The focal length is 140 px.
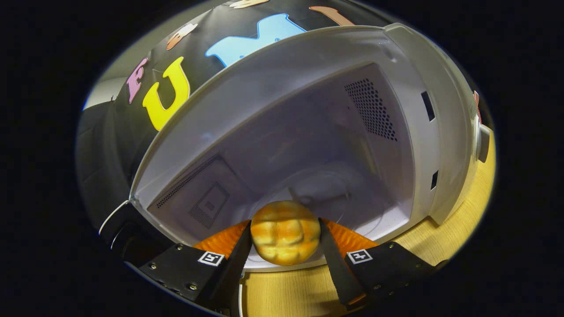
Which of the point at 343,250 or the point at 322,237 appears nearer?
the point at 343,250

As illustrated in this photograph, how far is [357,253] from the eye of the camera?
0.061m

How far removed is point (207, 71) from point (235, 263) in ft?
1.852

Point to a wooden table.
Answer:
(462, 220)

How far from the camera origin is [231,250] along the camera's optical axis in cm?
7.8

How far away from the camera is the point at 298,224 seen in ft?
0.364

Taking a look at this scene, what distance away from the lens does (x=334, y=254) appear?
7.4 centimetres

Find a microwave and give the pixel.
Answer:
(308, 132)

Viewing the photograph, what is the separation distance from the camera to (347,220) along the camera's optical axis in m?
0.152

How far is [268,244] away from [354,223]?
4.05 inches

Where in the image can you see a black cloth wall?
(132, 132)

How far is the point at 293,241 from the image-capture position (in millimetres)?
101

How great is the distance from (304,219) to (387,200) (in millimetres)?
104

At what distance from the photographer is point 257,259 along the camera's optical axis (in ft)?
0.533

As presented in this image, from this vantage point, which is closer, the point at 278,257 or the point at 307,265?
the point at 278,257

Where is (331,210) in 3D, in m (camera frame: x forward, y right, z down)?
(0.183, 0.062, 0.073)

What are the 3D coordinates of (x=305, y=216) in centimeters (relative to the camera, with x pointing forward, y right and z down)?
(12.1, 1.7, 5.4)

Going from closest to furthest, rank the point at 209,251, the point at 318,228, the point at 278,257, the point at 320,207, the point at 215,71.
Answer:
the point at 209,251 < the point at 278,257 < the point at 318,228 < the point at 320,207 < the point at 215,71

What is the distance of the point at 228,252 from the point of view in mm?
75

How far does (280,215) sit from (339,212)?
94mm
